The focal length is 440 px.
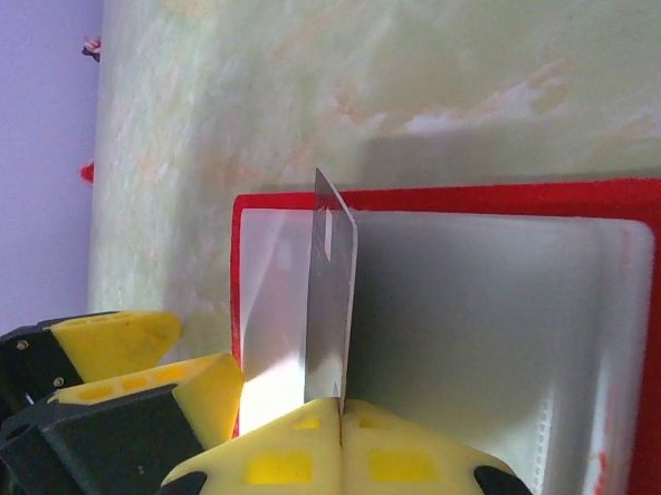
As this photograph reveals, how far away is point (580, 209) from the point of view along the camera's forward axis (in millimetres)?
79

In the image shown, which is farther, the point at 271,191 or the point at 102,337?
the point at 102,337

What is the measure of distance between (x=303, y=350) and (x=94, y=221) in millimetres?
468

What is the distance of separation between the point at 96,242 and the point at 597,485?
530mm

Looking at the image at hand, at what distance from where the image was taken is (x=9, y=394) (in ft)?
0.557

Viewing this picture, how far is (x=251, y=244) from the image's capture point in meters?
0.176

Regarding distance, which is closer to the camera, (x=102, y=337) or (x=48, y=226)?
(x=102, y=337)

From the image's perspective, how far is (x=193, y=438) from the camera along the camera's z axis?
14.2cm

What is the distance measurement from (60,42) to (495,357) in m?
0.706

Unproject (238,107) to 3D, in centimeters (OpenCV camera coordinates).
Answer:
(-4.3, -6.5, 20.2)

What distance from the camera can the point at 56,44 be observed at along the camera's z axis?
0.585 metres

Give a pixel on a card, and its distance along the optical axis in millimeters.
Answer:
[332, 308], 113 millimeters

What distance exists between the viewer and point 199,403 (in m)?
0.145

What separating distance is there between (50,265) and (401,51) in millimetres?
622

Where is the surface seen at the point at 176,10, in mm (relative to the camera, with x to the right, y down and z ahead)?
(-102, -157, 287)

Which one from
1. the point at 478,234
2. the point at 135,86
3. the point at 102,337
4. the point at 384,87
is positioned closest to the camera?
the point at 478,234

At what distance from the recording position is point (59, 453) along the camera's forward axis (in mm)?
122

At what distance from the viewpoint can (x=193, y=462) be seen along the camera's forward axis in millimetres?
67
